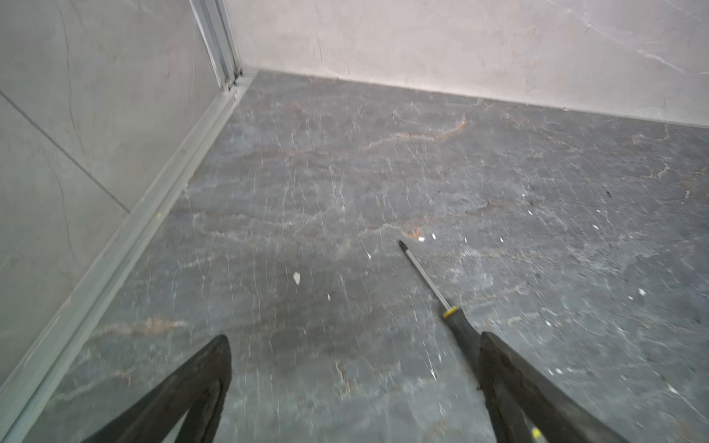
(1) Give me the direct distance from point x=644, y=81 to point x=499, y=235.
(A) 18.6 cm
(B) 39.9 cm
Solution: (B)
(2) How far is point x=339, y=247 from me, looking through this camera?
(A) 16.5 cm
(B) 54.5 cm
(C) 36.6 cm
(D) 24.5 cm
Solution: (D)
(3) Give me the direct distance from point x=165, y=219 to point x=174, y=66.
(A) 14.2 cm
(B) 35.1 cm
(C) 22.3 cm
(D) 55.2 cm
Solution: (C)
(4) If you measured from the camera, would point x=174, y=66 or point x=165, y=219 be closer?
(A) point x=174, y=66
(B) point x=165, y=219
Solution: (B)
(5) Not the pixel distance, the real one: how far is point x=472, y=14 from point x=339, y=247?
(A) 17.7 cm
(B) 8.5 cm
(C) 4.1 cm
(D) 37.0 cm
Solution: (D)
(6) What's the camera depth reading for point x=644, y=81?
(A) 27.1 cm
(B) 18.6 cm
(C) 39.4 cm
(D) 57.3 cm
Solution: (C)
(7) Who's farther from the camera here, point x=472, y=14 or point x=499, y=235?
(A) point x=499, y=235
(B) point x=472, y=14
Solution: (B)
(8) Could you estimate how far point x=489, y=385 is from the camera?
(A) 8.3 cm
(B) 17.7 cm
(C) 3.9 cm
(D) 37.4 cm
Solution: (A)
